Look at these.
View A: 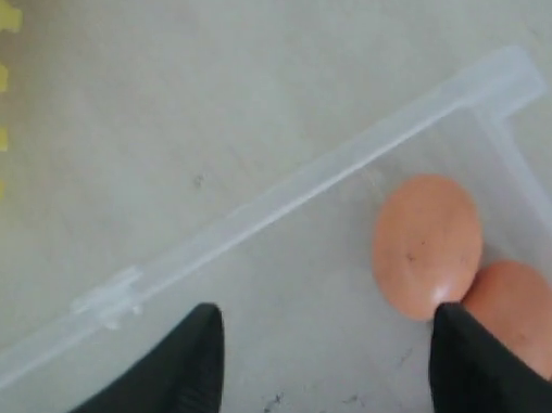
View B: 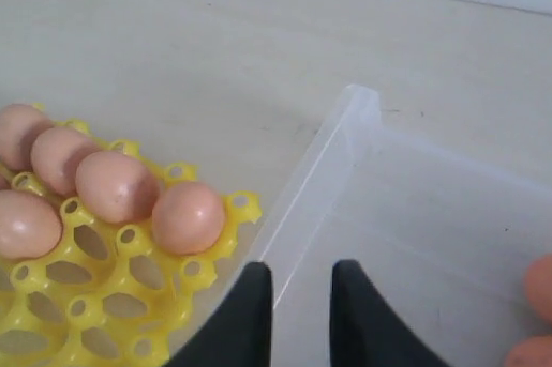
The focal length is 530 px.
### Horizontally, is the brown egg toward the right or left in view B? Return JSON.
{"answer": "left"}

